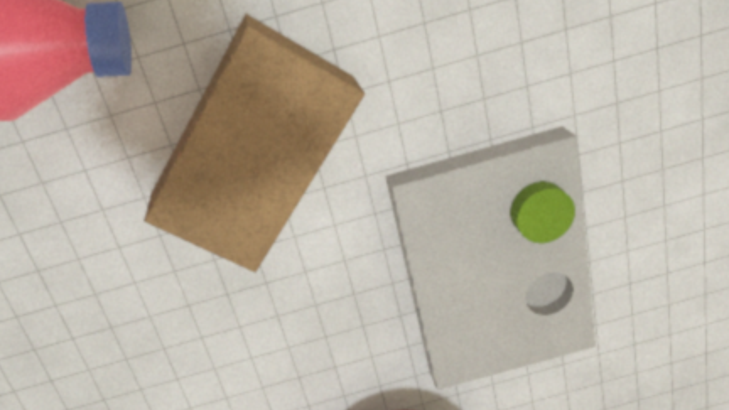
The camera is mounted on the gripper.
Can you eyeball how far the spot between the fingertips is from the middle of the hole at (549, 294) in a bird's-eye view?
about 7.4 inches
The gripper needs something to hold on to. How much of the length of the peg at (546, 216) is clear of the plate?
about 0.4 inches
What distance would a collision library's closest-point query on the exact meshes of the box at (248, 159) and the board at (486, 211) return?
about 1.7 inches
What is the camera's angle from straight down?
about 25°
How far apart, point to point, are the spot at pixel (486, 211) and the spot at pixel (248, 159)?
about 5.1 inches
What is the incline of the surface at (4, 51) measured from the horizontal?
about 29°
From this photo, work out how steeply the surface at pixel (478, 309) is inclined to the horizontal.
about 0°
